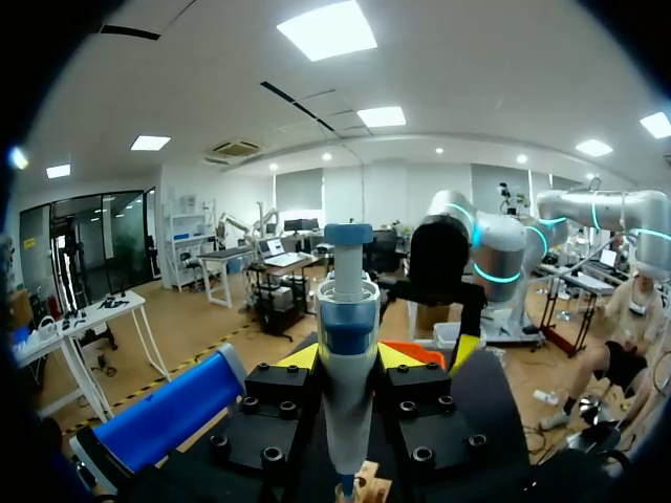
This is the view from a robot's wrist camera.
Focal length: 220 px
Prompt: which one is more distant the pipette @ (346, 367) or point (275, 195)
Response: point (275, 195)

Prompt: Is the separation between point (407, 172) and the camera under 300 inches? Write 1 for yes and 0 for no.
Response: 1

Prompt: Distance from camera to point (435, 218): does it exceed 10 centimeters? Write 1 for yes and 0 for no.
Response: 1

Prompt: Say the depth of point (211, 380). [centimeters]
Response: around 21.8 centimeters

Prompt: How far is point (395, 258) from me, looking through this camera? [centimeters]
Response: around 320.1 centimeters

